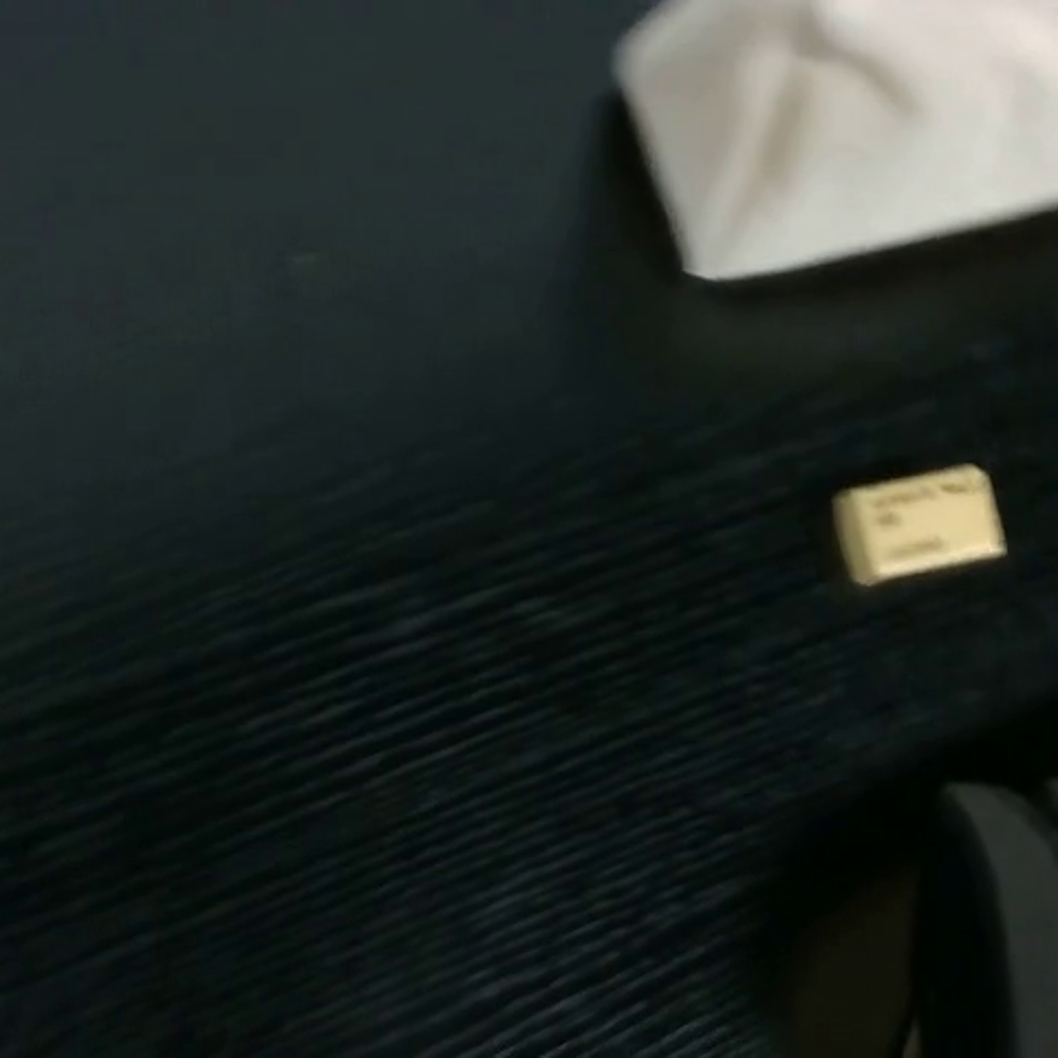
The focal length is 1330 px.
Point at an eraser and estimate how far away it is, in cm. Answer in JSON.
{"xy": [922, 523], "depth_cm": 32.9}
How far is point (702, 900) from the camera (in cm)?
31.2
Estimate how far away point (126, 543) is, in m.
0.311
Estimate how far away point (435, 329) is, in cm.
33.3
